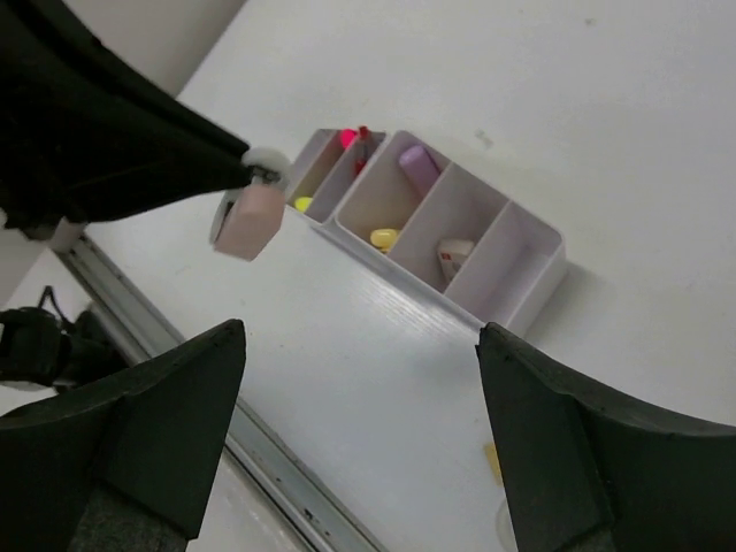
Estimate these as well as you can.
Q1. How much does the wrist need to advance for the fingertips to be even with the organiser seen at (514, 267) in millimetres? Use a full sentence.
A1. The forward distance from the fingertips along the gripper's axis to the organiser seen at (514, 267) is 195mm.

Q2. if the hand moves 300mm straight ahead, does it still fall short of the purple marker seen at (420, 169)
Answer yes or no.
A2. no

Q3. Operator question: is the organiser seen at (514, 267) to the gripper's left in this view? Answer yes or no.
A3. no

Q4. how far left-right is the purple marker seen at (420, 169) relative to the hand
(in millimetres) Use a full sentence.
A4. Centering the tool tip on the purple marker seen at (420, 169) calls for a sideways translation of 39mm to the right.

